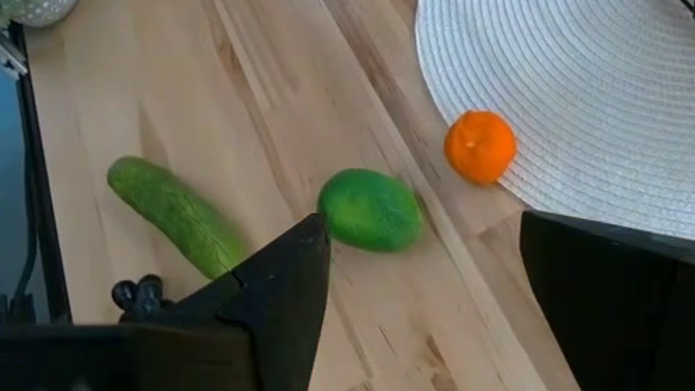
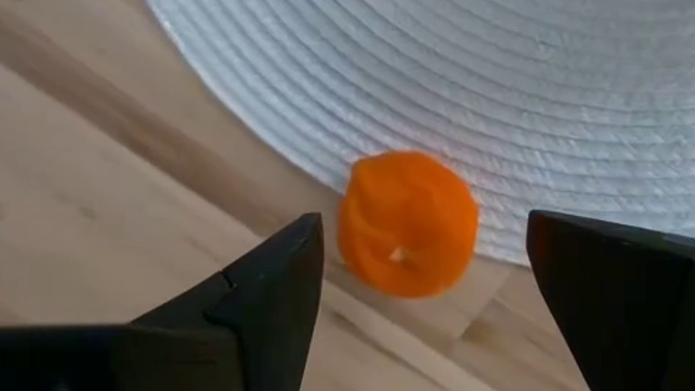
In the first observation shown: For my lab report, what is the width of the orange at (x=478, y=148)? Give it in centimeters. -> I'd put it at 4.1 cm.
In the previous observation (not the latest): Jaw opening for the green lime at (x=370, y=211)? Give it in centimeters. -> Around 6.4 cm across.
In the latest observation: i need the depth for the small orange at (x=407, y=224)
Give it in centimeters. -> About 12.4 cm from the camera.
